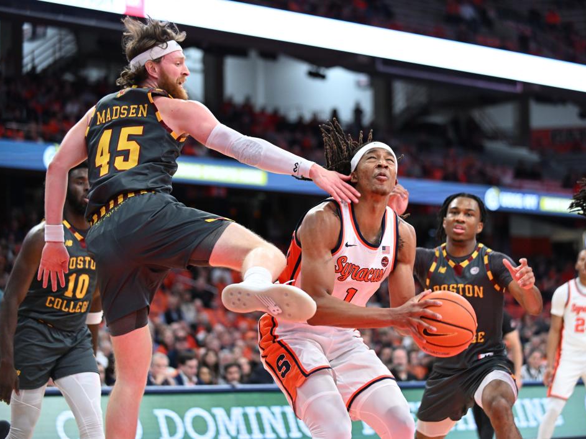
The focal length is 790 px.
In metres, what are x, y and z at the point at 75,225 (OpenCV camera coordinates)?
(-1.61, 0.04, 5.85)

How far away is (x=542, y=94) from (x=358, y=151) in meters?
18.2

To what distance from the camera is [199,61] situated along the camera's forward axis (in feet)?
82.3

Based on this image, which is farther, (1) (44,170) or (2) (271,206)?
(2) (271,206)

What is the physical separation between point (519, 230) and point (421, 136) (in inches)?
235

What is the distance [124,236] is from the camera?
12.7ft

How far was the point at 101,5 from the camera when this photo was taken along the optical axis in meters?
13.9

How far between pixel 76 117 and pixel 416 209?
41.6 feet

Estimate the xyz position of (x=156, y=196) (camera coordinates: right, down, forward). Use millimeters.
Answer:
(-687, -116, 3981)

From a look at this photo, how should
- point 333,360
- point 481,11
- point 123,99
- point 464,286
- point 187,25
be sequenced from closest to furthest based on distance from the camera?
point 123,99 < point 333,360 < point 464,286 < point 187,25 < point 481,11

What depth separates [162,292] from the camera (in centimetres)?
1579

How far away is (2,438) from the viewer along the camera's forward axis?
621 cm

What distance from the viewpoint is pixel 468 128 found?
29399 millimetres

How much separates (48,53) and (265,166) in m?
19.6

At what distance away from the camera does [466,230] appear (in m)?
6.71

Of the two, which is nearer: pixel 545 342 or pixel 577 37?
pixel 545 342

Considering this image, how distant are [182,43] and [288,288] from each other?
1783 cm

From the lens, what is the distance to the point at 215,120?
4.20 m

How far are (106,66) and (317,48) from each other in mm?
8412

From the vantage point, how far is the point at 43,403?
24.0ft

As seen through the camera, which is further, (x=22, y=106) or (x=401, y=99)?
(x=401, y=99)

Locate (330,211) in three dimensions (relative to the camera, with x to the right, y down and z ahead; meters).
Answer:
(0.24, -0.05, 4.93)

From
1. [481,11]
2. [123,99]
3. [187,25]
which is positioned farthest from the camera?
[481,11]
